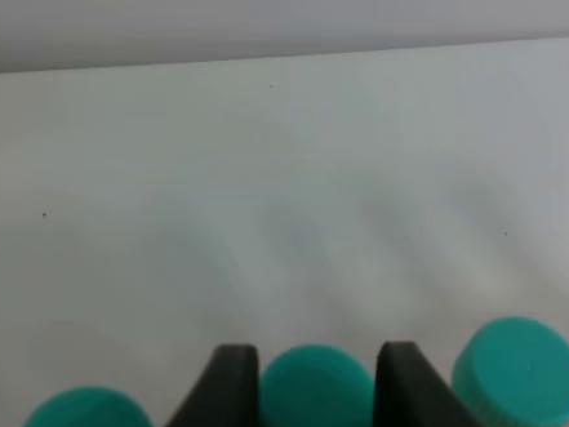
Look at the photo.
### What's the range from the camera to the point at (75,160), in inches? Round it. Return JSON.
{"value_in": 11}

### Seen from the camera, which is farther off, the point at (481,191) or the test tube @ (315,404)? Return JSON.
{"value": "point at (481,191)"}

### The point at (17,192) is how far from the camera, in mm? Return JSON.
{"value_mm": 266}

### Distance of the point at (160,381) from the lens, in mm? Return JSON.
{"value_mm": 236}

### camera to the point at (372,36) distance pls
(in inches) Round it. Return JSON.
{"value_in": 14}

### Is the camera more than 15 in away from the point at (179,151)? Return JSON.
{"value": false}

